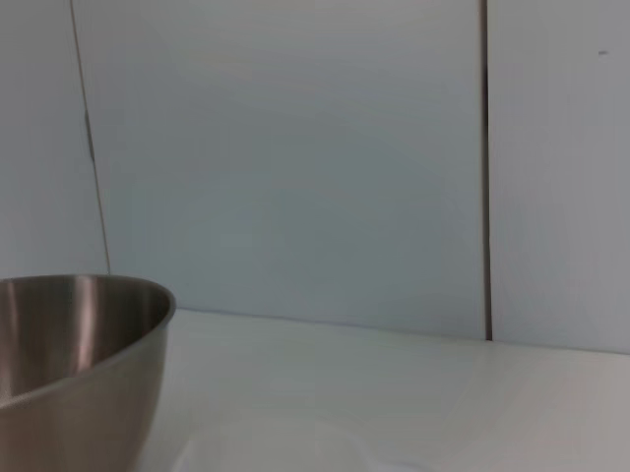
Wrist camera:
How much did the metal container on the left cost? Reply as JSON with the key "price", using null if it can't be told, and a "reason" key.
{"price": null, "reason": "The photo doesn't show what it cost."}
what's the gap in depth from the point at 350,50 to the point at 138,146
11.8 centimetres
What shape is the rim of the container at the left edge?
Rounded and curved
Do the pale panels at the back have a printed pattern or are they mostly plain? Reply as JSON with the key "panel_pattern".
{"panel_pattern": "mostly plain"}
Need depth of the spot near 285,448 from the camera.
33.9 centimetres
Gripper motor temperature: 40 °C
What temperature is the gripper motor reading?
The gripper motor is reading 40 °C.
